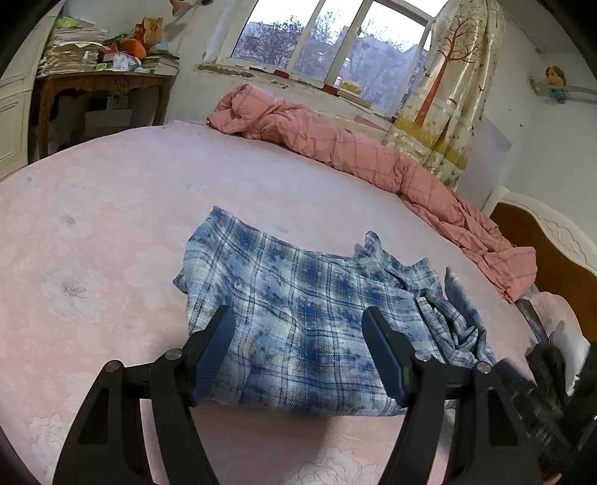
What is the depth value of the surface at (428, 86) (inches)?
33.6 inches.
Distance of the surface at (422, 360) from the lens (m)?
0.066 metres.
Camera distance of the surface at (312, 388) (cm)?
13.6 centimetres.
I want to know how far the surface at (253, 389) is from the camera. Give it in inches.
4.9 inches.
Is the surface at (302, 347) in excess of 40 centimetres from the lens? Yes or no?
No.
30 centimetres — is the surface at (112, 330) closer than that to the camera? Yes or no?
Yes.
